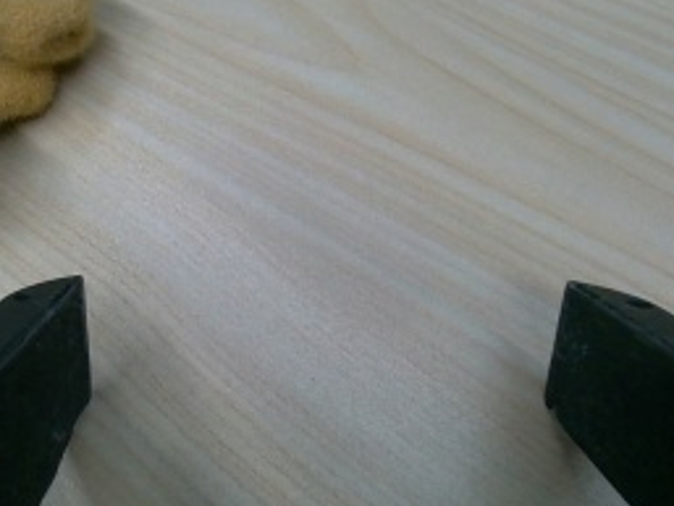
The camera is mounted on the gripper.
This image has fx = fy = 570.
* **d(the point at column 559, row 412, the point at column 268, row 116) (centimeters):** 8.6
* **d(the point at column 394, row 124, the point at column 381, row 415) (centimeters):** 6.9
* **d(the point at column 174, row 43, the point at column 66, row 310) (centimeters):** 9.3
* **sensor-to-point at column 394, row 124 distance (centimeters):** 13.7
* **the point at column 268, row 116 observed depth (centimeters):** 13.4
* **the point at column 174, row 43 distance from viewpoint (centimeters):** 14.2
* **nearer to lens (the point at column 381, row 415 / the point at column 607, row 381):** point at column 607, row 381
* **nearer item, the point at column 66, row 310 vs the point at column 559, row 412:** point at column 66, row 310
